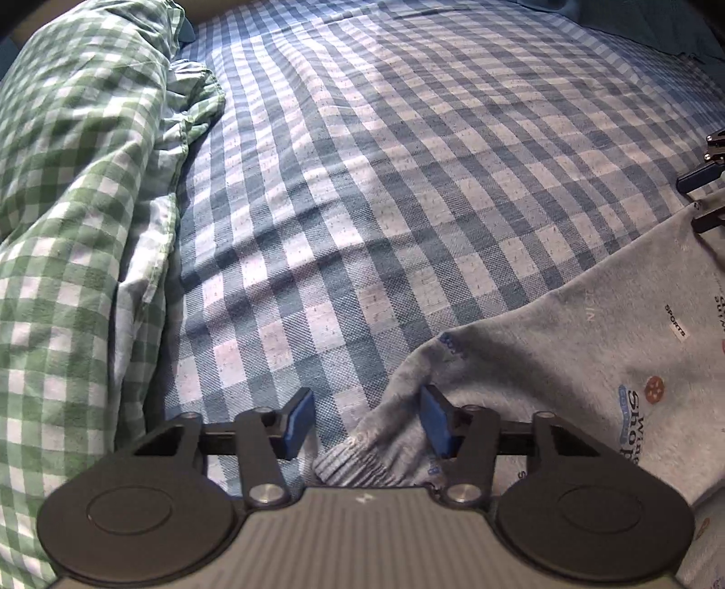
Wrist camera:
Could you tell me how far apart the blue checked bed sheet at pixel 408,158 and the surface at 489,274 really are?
10.3 cm

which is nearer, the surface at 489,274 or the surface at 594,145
the surface at 489,274

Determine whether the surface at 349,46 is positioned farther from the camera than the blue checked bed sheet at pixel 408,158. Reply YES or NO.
YES

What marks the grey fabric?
It has small scattered printed words and badge-like designs.

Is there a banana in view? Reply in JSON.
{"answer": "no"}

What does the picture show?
A gripper is over a grey printed garment lying on checked fabric, with green and white checked cloth on the left and part of another gripper at the right edge.

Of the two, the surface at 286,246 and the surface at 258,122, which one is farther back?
the surface at 258,122

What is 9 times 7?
It's 63.

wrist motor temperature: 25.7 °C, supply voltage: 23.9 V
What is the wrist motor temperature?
The wrist motor temperature is 25.7 °C.

